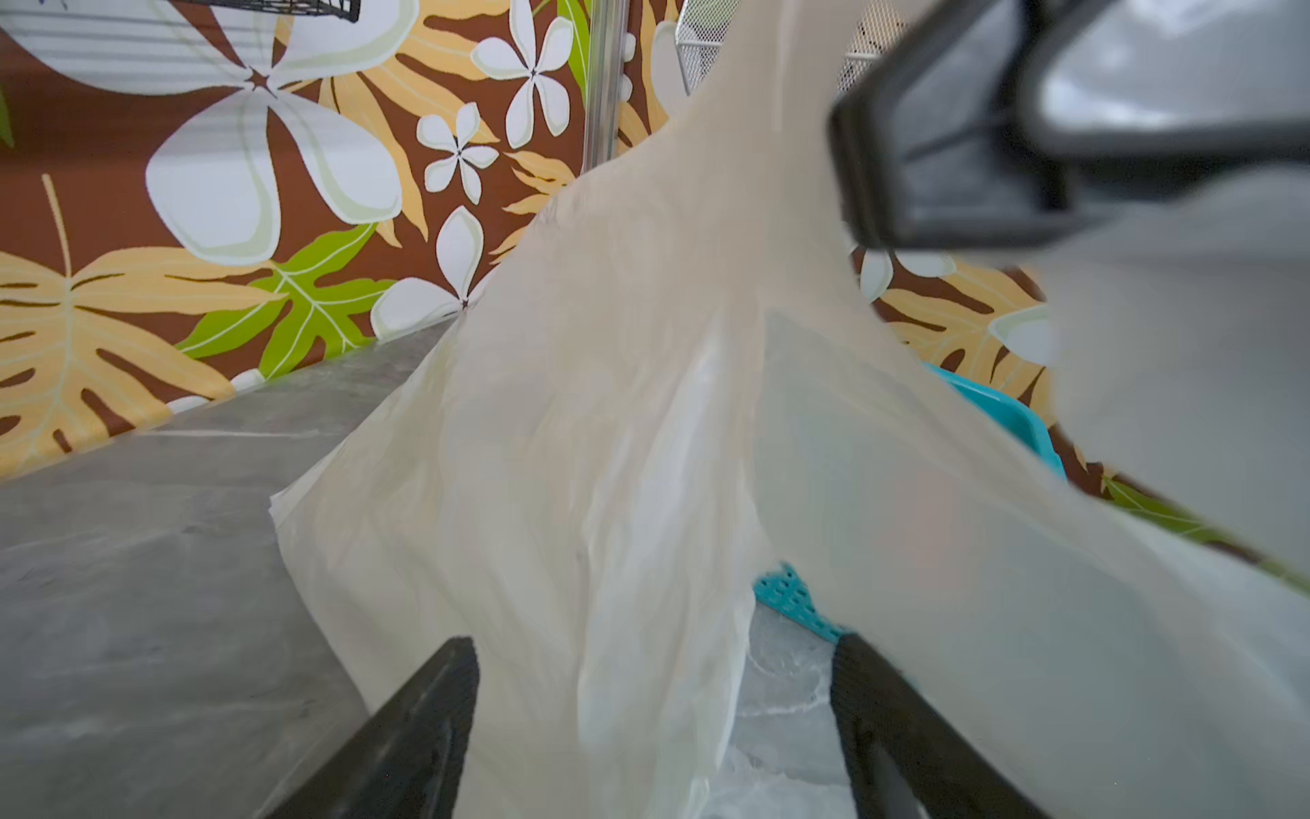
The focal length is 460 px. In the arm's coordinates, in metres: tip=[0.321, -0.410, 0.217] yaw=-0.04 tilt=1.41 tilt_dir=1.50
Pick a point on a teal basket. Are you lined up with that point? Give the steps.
Teal basket: at (780, 590)
Spot straight below the gripper: (652, 664)
Error right in the picture ≈ 0.117 m
Error up in the picture ≈ 0.136 m
Picture right, in the arm's axes = (cos(yaw), sin(yaw)) = (cos(-0.04), sin(-0.04)) = (0.999, -0.040)
Picture up, in the arm's axes = (-sin(yaw), cos(yaw)) = (0.040, 0.999)
Move = error right × picture right + error up × picture up = 0.117 × (0.999, -0.040) + 0.136 × (0.040, 0.999) = (0.122, 0.131) m
Target = tip + move = (0.321, -0.410) + (0.122, 0.131) = (0.443, -0.279) m
Distance to move = √(0.122² + 0.131²) = 0.179 m
Lined up (within 0.02 m)? 0.179 ≥ 0.02, so no
